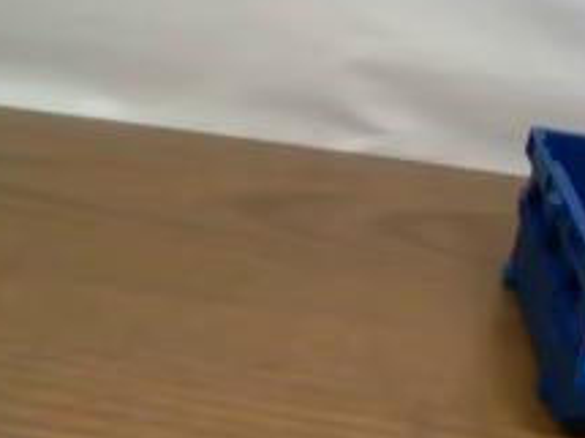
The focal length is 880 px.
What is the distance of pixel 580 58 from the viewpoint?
1.853 feet

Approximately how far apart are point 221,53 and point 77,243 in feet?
0.583

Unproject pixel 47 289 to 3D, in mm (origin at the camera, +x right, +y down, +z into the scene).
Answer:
(-119, 35, 428)

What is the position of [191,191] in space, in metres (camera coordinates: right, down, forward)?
(-0.061, -0.015, 0.536)

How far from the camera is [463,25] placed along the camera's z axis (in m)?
0.561

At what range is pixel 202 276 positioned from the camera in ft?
1.487

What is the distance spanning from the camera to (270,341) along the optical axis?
41.1cm

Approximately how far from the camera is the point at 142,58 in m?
0.589

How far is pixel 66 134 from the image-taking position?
1.922ft

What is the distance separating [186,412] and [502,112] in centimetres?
32.4

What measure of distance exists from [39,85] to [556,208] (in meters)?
0.363

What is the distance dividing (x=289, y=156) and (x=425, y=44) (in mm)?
113

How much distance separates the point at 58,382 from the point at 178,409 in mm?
53

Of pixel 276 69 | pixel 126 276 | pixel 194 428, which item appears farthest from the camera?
pixel 276 69

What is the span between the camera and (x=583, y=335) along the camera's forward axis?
0.353 m

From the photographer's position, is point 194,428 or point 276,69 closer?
point 194,428

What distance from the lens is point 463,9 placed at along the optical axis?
557mm

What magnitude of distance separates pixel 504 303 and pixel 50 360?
0.766ft

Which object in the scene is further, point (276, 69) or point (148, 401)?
point (276, 69)

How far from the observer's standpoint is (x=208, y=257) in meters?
0.470

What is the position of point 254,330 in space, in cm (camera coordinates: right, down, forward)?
(-1.8, 5.3, 41.7)

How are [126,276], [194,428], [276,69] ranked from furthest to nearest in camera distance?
[276,69] → [126,276] → [194,428]
